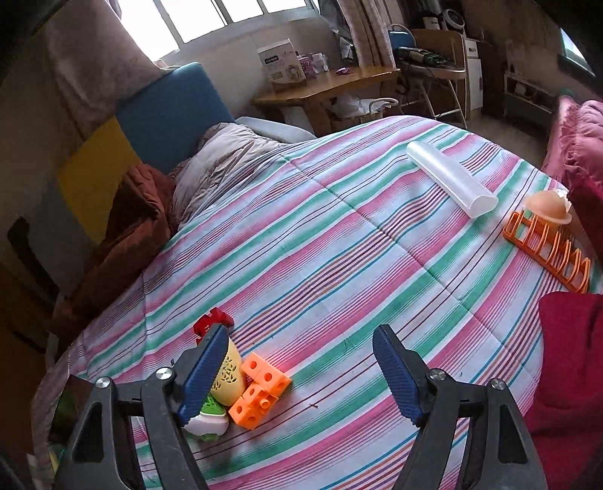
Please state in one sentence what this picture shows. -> The picture shows a pair of dark gripper fingers in front of a bed with a striped sheet, on which several small, colourful objects are lying.
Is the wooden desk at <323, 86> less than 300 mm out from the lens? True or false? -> false
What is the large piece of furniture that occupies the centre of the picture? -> A bed with a striped sheet
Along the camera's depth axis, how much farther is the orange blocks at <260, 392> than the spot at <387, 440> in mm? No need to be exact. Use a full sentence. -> The front-to-back separation from the spot at <387, 440> back to the orange blocks at <260, 392> is 37 mm.
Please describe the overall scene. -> The scene is a bedroom in which a bed covered with a multicoloured striped sheet holds various small items, including orange blocks, a clear plastic cylinder and an orange rack-like object. Two dark gripper fingers with blue pads extend in from the bottom of the view. A wooden table stands near a window in the background, and pink and dark red fabrics are visible on the right.
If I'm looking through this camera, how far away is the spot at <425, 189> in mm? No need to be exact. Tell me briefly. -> The spot at <425, 189> is at a depth of 256 mm.
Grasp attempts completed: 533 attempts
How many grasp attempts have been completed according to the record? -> A total of 533 grasp attempts have been completed.
